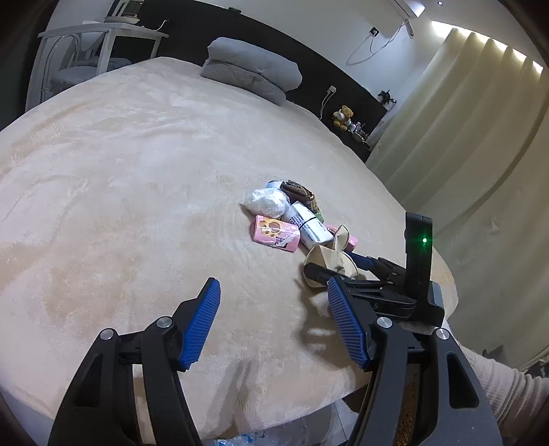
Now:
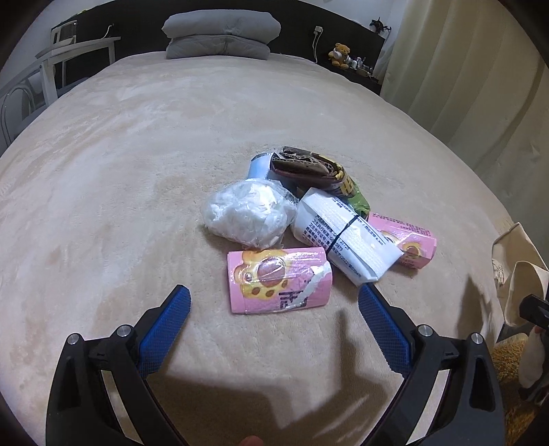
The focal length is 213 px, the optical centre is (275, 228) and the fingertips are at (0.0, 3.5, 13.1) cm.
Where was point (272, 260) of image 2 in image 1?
[275, 223]
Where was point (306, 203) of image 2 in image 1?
[293, 206]
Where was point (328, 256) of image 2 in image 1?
[299, 229]
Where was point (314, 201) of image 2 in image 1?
[297, 206]
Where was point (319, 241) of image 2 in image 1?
[296, 223]
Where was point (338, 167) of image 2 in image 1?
[312, 194]
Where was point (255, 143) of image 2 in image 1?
[269, 174]
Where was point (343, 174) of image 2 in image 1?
[313, 197]
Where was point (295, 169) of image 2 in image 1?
[292, 190]
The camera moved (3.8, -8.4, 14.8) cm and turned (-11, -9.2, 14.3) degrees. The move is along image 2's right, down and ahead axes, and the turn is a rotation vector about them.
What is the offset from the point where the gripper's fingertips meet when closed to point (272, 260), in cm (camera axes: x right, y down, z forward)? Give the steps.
Same point in image 1: (275, 223)
Lens distortion: small
Without the rotation = (275, 223) rotated by (11, 9.2, -14.3) degrees = (303, 177)
Shift in y = 177 - 260 = -83 px
Pixels from centre = 177 - 228 = -51 px
Depth = (focal length * move down - pixels from centre * move ahead) / shift = (213 * (-8.4) - (-51) * 14.8) / (-83) = (-1789.2 - (-754.8)) / (-83) = -1034.4 / (-83) = 12.5 cm
Right of the camera = (x - centre x) * depth / focal length = (272 - 275) * 12.5 / 213 = -0.2 cm
Down from the camera = (y - centre y) * depth / focal length = (260 - 228) * 12.5 / 213 = 1.9 cm
Offset = (right, down, depth) - fingertips = (-0.2, 1.9, 12.5) - (0.0, 3.5, 13.1) = (-0.2, -1.6, -0.6) cm
If I closed now, would that point be between the fingertips? maybe
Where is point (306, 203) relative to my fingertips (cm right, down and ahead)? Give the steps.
Same point in image 1: (293, 206)
Lens distortion: small
Without the rotation = (293, 206) rotated by (11, 9.2, -14.3) degrees = (318, 154)
Shift in y = 154 - 203 = -49 px
Pixels from centre = 154 - 228 = -74 px
Depth = (focal length * move down - pixels from centre * move ahead) / shift = (213 * (-8.4) - (-74) * 14.8) / (-49) = (-1789.2 - (-1095.2)) / (-49) = -694 / (-49) = 14.2 cm
Right of the camera = (x - centre x) * depth / focal length = (306 - 275) * 14.2 / 213 = 2.1 cm
Down from the camera = (y - centre y) * depth / focal length = (203 - 228) * 14.2 / 213 = -1.7 cm
Offset = (right, down, depth) - fingertips = (2.1, -1.7, 14.2) - (0.0, 3.5, 13.1) = (2.1, -5.2, 1.1) cm
If I closed now, would that point be between the fingertips? no
